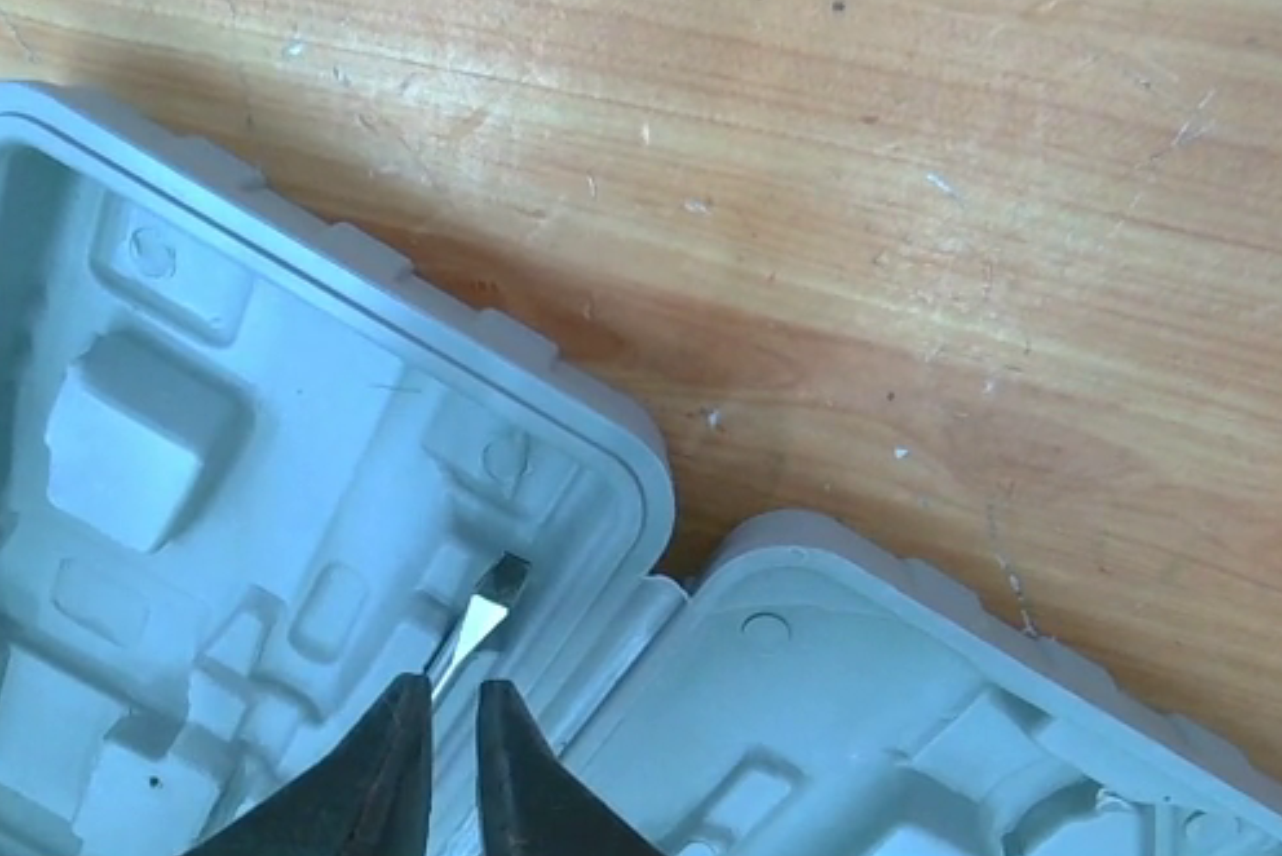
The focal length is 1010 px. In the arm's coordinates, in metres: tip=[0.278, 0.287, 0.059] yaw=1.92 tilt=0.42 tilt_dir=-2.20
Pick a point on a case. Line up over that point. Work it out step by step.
Case: at (220, 464)
Where the gripper would land: (494, 614)
Offset right in the image ≈ -0.050 m
Offset up in the image ≈ 0.019 m
Image right, in the arm's axes = (cos(yaw), sin(yaw)) = (cos(1.92), sin(1.92)) = (-0.342, 0.940)
Image up, in the arm's axes = (-sin(yaw), cos(yaw)) = (-0.940, -0.342)
Move = offset right × image right + offset up × image up = -0.050 × (-0.342, 0.940) + 0.019 × (-0.940, -0.342) = (-0.001, -0.053) m
Target = tip + move = (0.278, 0.287) + (-0.001, -0.053) = (0.277, 0.234) m
Distance to move = √((-0.001)² + (-0.053)²) = 0.053 m
Already lined up (within 0.02 m)? 0.053 ≥ 0.02, so no
